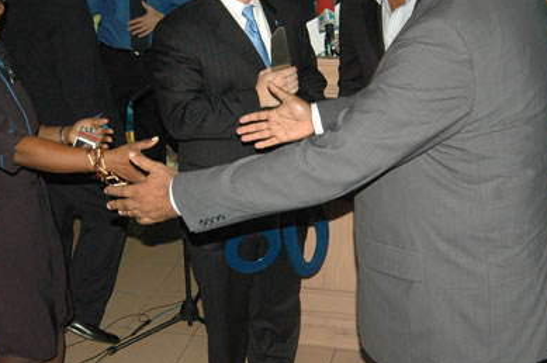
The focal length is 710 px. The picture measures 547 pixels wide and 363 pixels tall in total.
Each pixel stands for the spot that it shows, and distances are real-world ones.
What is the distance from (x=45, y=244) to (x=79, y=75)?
46.0 inches

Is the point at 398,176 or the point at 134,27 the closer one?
the point at 398,176

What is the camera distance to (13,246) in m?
2.48

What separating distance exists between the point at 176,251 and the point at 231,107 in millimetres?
2185

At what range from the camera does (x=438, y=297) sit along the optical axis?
179cm

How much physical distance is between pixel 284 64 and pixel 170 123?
489mm

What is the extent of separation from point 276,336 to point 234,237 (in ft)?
1.96

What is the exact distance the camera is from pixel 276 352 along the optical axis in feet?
10.4

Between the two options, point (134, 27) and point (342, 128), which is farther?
point (134, 27)

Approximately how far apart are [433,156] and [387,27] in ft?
4.86

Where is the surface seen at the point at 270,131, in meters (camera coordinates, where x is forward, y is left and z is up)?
(1.92, 0.01, 0.13)

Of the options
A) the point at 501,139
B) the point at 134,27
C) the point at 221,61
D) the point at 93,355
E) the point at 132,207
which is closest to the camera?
the point at 501,139

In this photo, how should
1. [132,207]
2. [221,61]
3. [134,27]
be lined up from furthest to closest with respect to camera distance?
[134,27]
[221,61]
[132,207]

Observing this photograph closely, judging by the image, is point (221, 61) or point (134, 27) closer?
point (221, 61)

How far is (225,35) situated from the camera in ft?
8.83

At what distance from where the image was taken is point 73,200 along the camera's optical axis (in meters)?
3.63

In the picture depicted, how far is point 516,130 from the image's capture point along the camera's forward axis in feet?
5.43

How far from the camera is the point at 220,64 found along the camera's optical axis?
2689 mm

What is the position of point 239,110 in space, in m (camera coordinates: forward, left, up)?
(2.67, 0.13, 0.27)

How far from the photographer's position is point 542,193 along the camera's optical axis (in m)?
1.78

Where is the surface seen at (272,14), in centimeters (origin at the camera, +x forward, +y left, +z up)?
(291, 1, 68)

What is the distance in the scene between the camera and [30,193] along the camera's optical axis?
254cm

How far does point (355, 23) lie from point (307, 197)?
1566 millimetres
